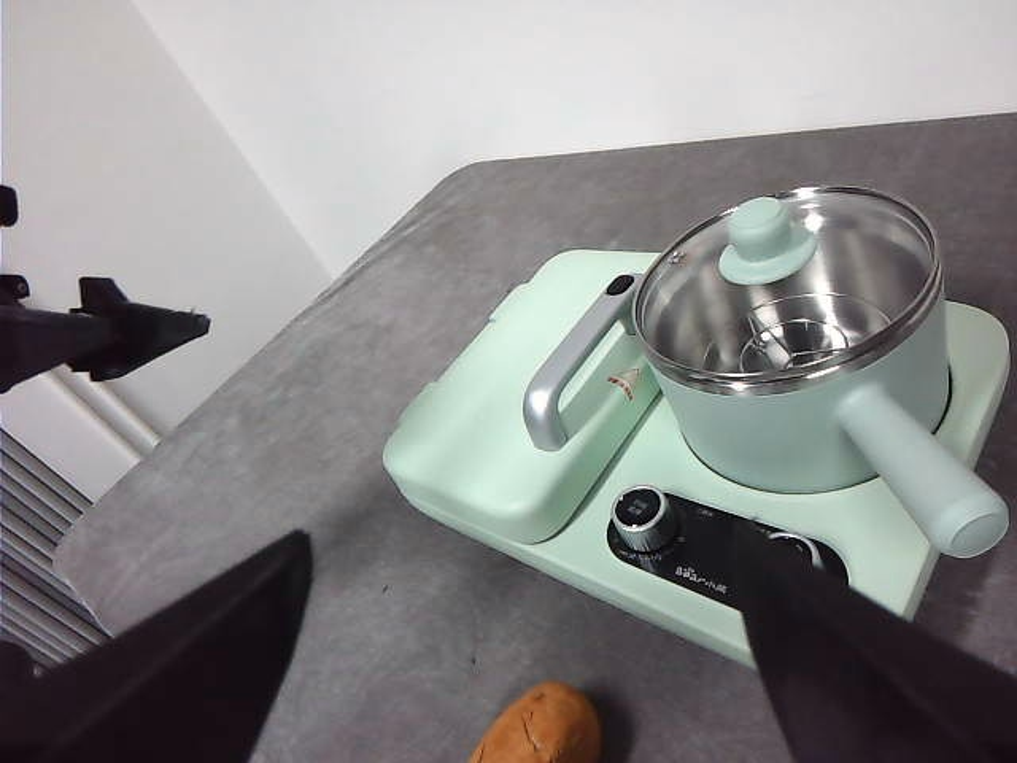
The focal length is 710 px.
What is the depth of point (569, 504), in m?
0.44
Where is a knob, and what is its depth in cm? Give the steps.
Location: (644, 517)
Edges: (627, 489), (660, 545)
Size in pixels = sqrt((660 - 627)**2 + (545 - 489)**2) = 65 px
True size ~ 3.7 cm
Distance from the camera = focal length * true size / size in pixels = 710 * 3.7 / 65 = 40.4 cm
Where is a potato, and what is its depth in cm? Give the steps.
Location: (552, 724)
Edges: (494, 722), (598, 722)
Size in pixels = 598 - 494 = 104 px
True size ~ 5.5 cm
Distance from the camera = focal length * true size / size in pixels = 710 * 5.5 / 104 = 37.5 cm
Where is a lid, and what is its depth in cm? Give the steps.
Location: (796, 286)
Edges: (758, 199), (817, 378)
Size in pixels = sqrt((817 - 758)**2 + (378 - 199)**2) = 188 px
True size ~ 9.6 cm
Distance from the camera = focal length * true size / size in pixels = 710 * 9.6 / 188 = 36.3 cm
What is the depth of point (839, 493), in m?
0.38
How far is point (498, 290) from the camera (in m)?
0.82
